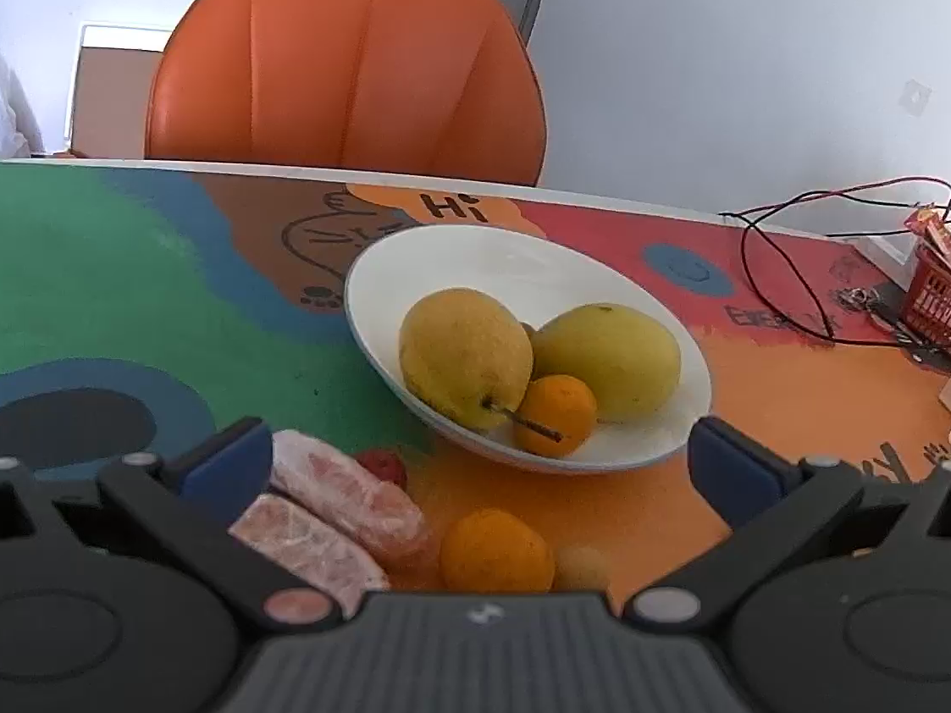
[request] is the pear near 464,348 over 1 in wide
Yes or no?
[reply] Yes.
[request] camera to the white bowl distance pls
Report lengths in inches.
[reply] Around 16.1 in.
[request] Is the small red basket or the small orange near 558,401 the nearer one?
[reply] The small orange is closest.
